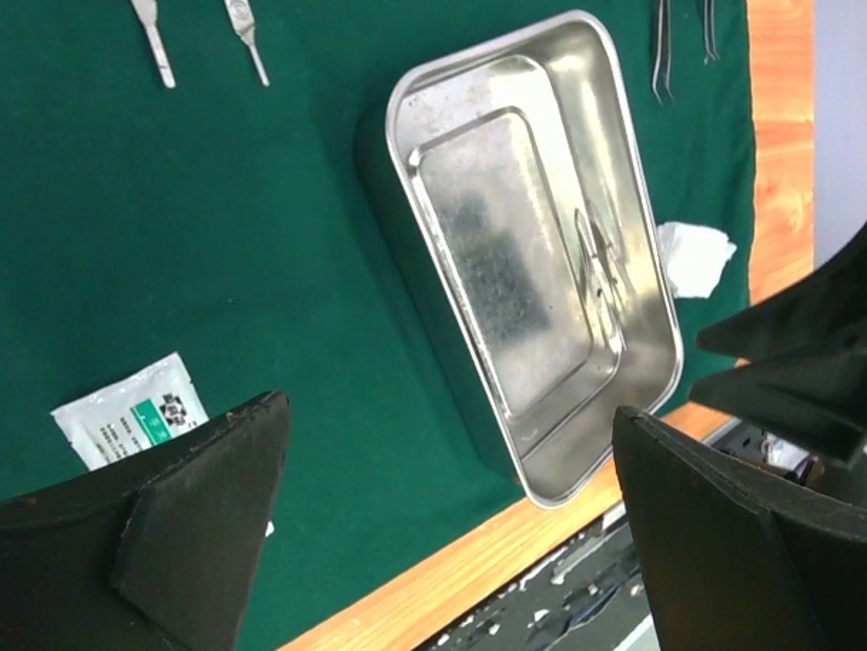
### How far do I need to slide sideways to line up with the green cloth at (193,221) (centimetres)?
10 cm left

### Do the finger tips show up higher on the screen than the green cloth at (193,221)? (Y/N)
N

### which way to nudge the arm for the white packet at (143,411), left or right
left

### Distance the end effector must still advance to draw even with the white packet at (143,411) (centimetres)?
approximately 3 cm

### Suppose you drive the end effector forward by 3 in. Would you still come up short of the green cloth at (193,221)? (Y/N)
Y

